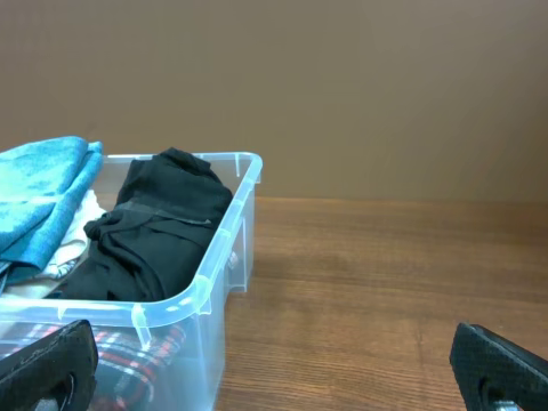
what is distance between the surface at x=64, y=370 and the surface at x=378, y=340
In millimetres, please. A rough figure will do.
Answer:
307
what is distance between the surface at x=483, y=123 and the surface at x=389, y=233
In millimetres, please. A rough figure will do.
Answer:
217
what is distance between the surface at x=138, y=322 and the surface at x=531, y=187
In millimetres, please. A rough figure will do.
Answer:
601
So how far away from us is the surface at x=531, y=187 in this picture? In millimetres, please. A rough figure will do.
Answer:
559
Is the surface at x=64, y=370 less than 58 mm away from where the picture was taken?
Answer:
nope
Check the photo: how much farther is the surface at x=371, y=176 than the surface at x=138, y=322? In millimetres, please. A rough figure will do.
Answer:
403
